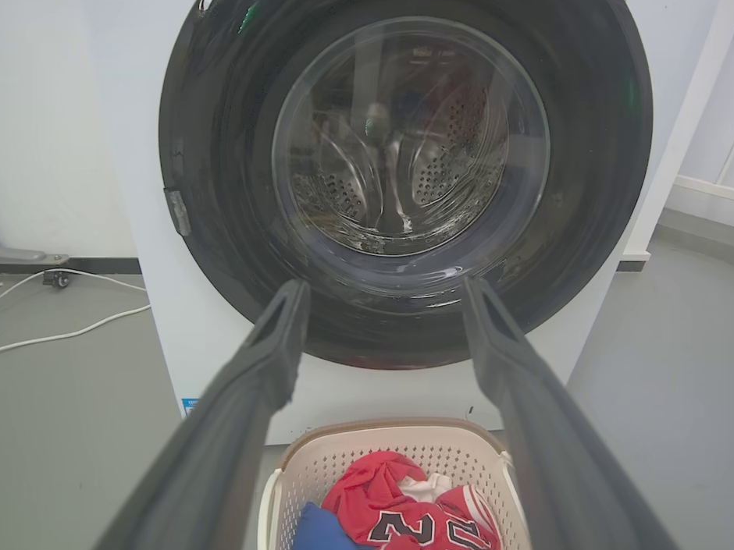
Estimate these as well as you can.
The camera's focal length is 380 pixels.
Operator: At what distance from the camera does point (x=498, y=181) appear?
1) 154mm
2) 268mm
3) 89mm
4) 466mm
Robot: 4
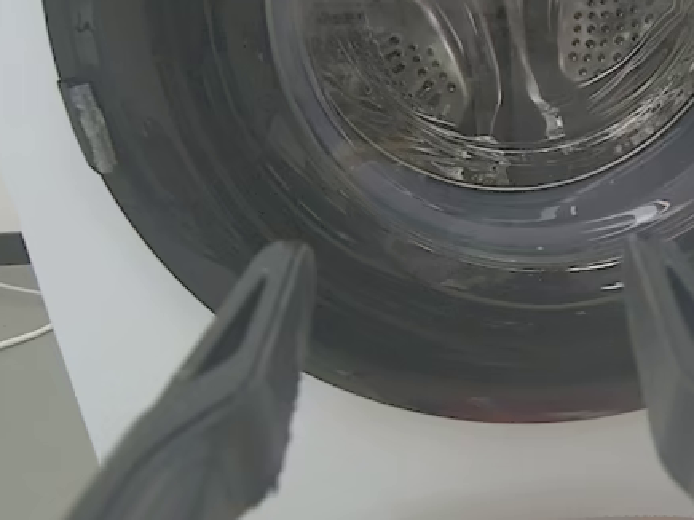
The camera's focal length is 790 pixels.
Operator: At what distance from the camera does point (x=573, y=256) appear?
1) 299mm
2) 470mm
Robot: 2
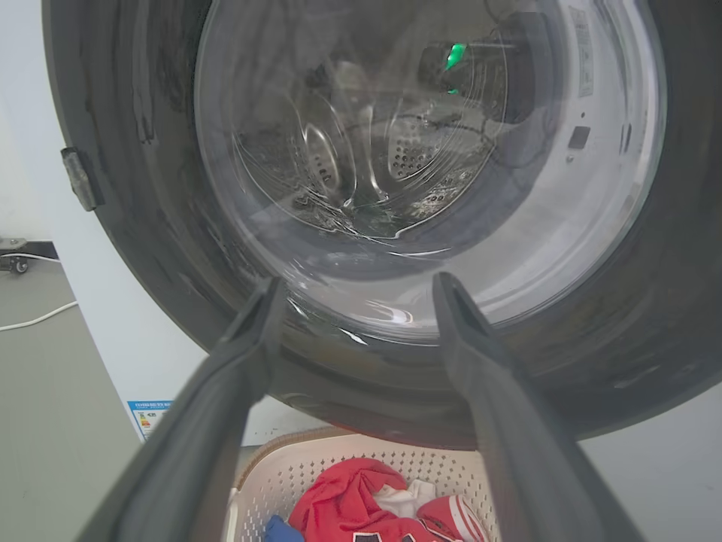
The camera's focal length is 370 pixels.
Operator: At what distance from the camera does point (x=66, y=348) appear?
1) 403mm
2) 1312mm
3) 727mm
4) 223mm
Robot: 3
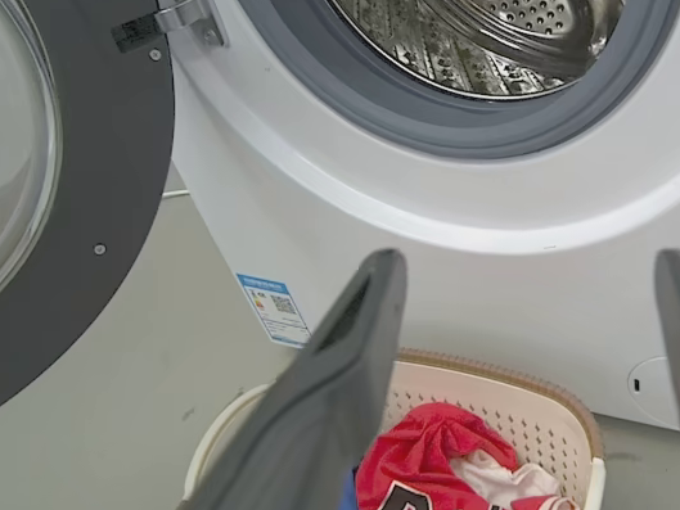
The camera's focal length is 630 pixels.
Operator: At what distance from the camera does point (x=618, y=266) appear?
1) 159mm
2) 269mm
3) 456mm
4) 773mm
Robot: 3
